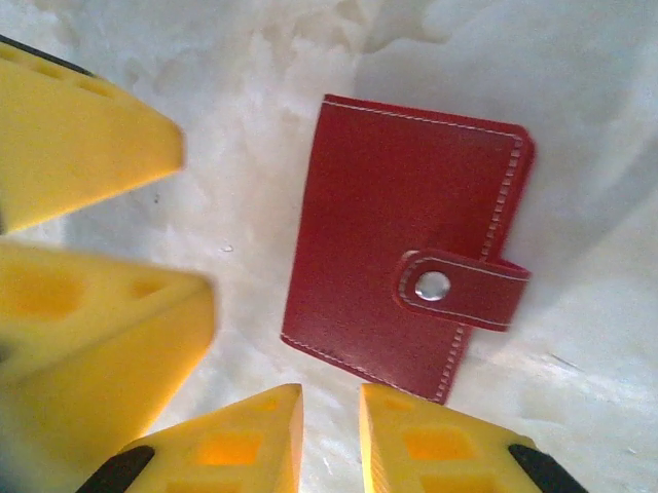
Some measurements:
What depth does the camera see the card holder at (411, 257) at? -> 0.134m
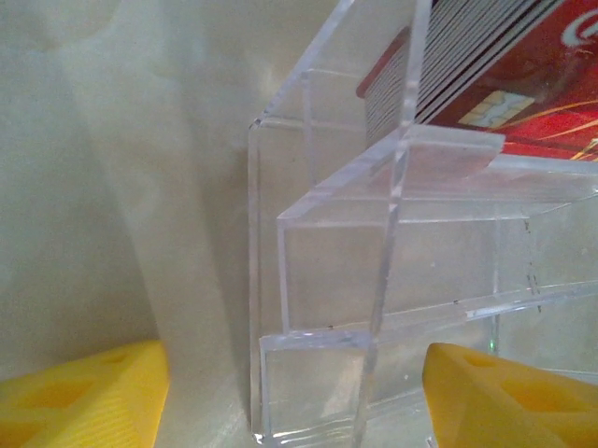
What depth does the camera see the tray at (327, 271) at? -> 0.116m
